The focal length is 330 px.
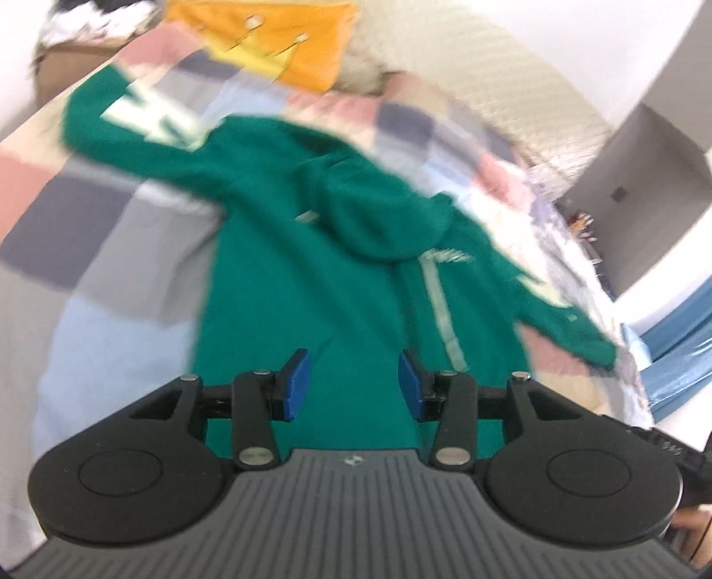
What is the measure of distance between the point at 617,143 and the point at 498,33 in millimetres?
846

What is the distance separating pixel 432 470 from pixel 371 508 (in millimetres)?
16

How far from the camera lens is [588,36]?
2.940 ft

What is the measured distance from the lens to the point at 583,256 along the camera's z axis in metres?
1.125

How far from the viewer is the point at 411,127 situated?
0.882m

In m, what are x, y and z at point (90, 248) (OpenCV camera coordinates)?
(-0.328, -0.039, 0.317)

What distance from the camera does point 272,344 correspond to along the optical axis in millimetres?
351

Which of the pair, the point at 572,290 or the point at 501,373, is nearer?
the point at 501,373

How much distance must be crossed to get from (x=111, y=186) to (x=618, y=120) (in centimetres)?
192.2

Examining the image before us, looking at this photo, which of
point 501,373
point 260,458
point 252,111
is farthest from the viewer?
point 252,111

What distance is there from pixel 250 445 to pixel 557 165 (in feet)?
5.398

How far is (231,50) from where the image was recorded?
76.0cm

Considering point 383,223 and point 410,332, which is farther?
point 383,223

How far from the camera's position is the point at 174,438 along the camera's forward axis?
6.1 cm

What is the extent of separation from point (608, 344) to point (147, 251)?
1063mm

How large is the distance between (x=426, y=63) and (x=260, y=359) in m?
1.151

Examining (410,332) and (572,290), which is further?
(572,290)

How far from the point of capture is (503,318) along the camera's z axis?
1.798 feet

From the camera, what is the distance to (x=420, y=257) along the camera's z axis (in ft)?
1.855

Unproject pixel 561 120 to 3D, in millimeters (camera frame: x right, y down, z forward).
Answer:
(880, -691, 1144)

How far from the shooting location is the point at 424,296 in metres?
0.503

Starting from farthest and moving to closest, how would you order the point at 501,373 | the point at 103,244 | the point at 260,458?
the point at 501,373
the point at 103,244
the point at 260,458

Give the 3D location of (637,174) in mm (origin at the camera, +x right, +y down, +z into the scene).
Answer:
(1537, -582, 1308)
